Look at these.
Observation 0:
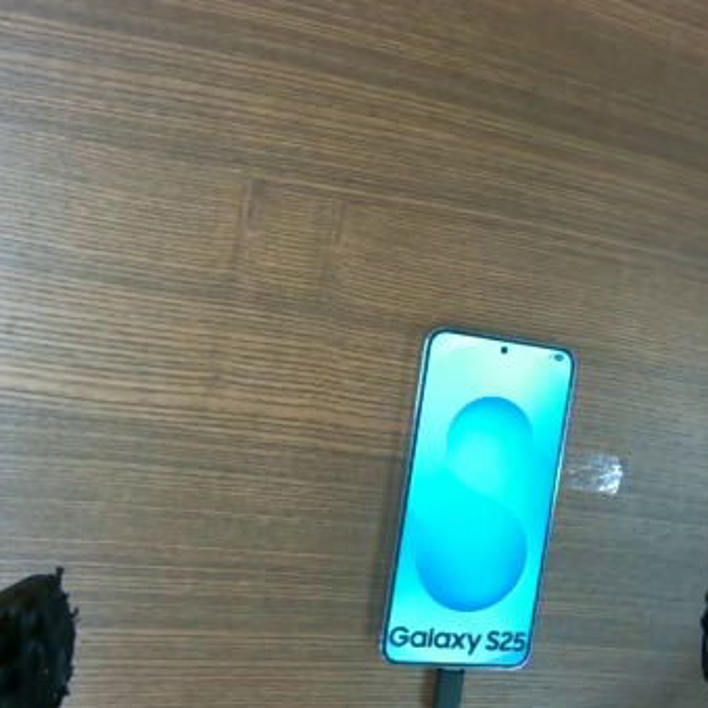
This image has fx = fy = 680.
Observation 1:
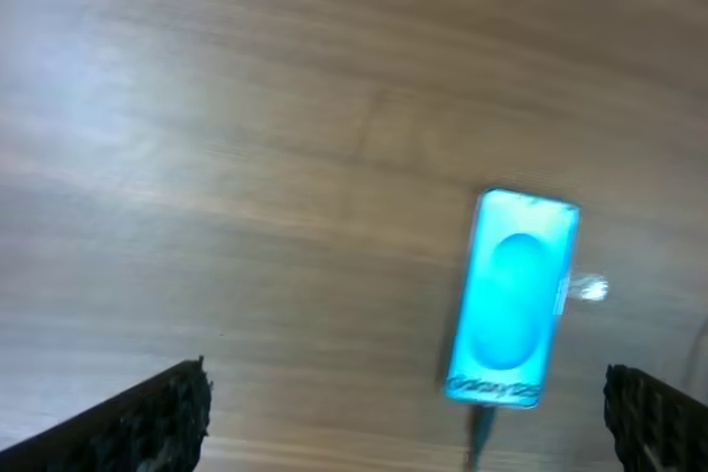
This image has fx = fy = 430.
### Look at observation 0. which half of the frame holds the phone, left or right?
Right

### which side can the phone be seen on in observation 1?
Right

